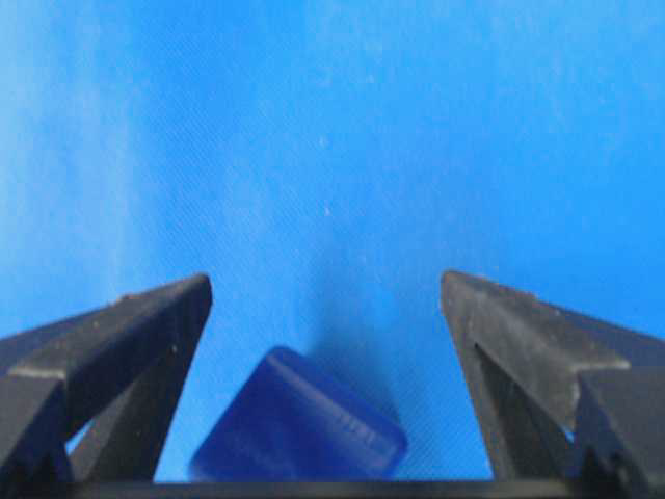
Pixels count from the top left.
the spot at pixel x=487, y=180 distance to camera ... 21 centimetres
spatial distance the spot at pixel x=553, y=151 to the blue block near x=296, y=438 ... 12 centimetres
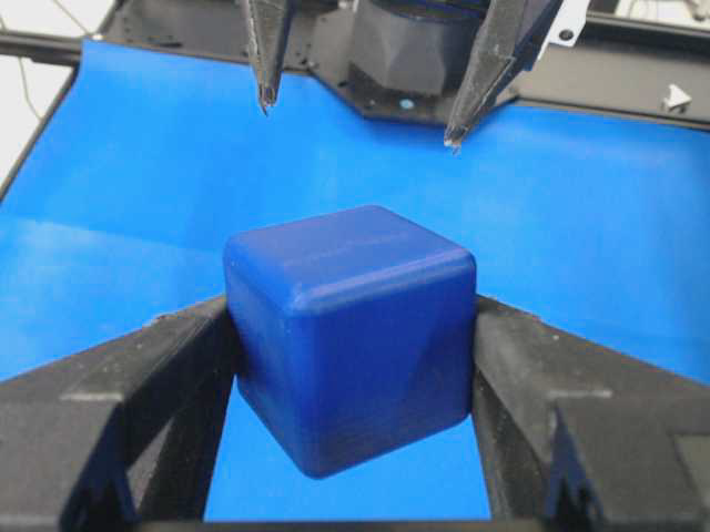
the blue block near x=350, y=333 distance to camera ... 12 centimetres
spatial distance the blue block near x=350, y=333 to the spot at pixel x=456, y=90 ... 55 centimetres
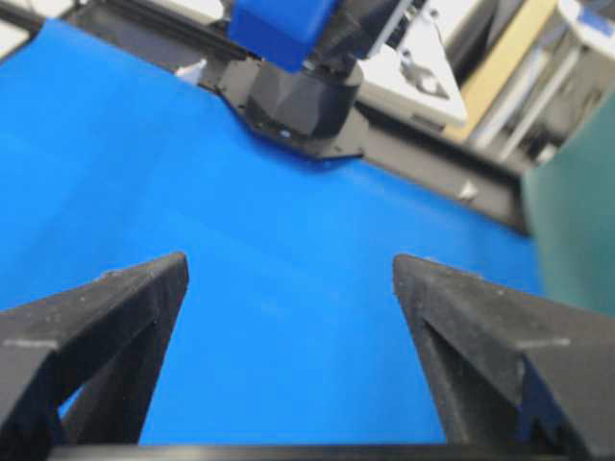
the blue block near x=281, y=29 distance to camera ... 28 centimetres
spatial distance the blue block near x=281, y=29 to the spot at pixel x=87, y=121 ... 39 centimetres
